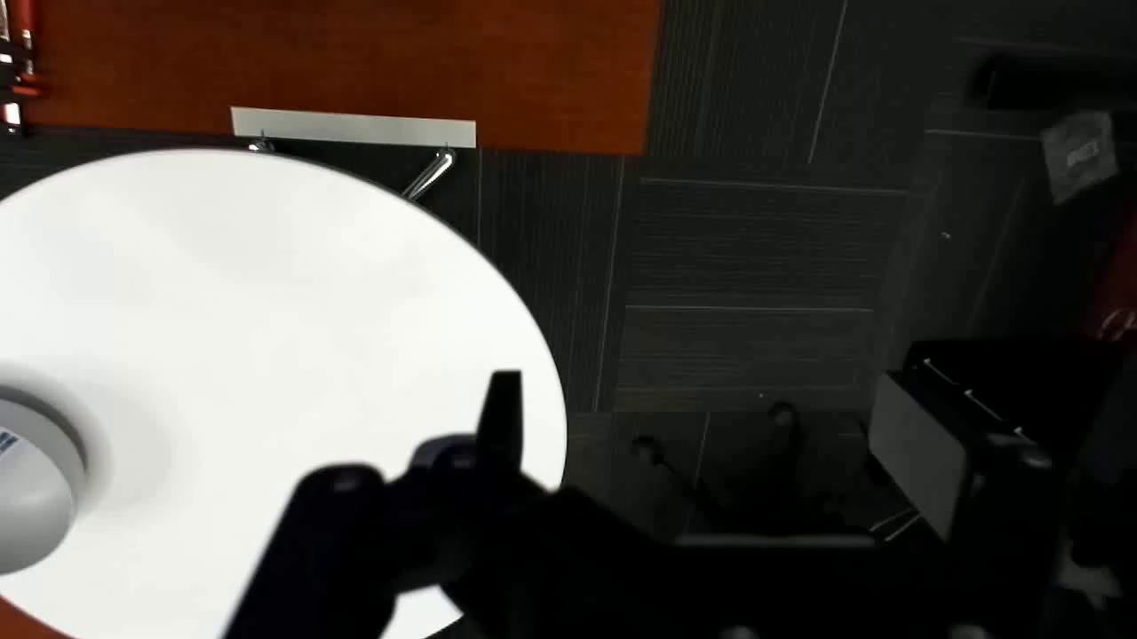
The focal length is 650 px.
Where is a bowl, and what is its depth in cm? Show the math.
Location: (39, 510)
Endpoints: (42, 414), (42, 560)
Size in pixels = 560 - 414 = 146 px
True size ≈ 13.0 cm
Depth = focal length * true size / size in pixels = 650 * 13.0 / 146 = 57.9 cm
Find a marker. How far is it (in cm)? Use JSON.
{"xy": [6, 441], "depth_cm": 59.6}
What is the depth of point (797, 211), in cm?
174.3
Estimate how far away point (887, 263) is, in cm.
185.3
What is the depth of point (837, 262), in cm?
182.6
